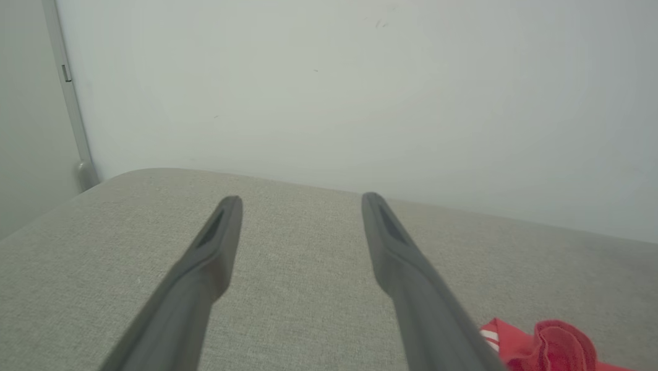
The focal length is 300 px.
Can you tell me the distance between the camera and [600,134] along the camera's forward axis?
1.902ft

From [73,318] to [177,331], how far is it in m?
0.249

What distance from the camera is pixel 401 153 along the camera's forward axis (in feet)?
2.082

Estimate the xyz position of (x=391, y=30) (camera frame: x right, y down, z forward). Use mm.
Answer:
(112, -277, 541)

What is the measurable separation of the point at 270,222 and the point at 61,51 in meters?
0.641

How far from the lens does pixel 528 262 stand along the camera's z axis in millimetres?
363

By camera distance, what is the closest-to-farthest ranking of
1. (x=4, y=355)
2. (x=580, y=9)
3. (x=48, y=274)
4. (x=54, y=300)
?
(x=4, y=355)
(x=54, y=300)
(x=48, y=274)
(x=580, y=9)

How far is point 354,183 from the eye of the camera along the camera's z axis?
673 millimetres

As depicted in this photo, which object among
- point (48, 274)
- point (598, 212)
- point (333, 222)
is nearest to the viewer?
point (48, 274)

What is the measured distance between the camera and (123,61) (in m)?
0.614

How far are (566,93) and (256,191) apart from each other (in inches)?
22.80

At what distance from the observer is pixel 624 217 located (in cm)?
64.6

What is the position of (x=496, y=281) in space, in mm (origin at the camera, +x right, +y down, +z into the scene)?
(175, 100, 323)

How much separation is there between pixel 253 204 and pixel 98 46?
1.756ft

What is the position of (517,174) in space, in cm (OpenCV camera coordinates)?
(38.3, -2.3, 62.8)

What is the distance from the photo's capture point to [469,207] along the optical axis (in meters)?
0.667

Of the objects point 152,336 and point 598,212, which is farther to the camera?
point 598,212

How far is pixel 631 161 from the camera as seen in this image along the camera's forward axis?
0.596 meters

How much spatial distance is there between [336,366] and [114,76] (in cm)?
73.0

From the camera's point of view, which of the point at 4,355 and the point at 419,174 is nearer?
the point at 4,355

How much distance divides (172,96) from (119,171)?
27.3 centimetres

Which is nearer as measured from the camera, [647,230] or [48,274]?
[48,274]

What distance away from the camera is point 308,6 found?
0.538 metres
